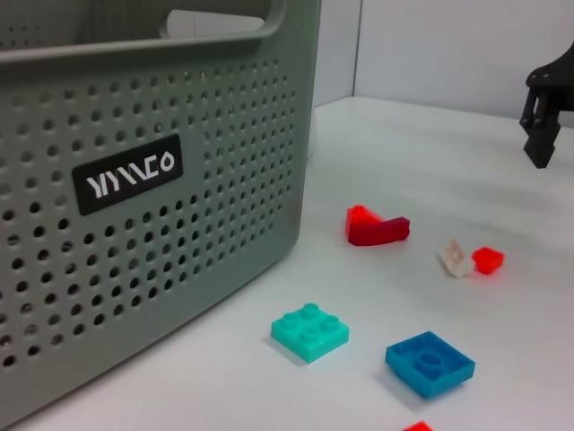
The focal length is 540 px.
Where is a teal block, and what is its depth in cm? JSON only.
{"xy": [310, 331], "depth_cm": 29.6}
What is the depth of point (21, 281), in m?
0.217
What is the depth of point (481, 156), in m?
0.642
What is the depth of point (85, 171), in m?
0.224
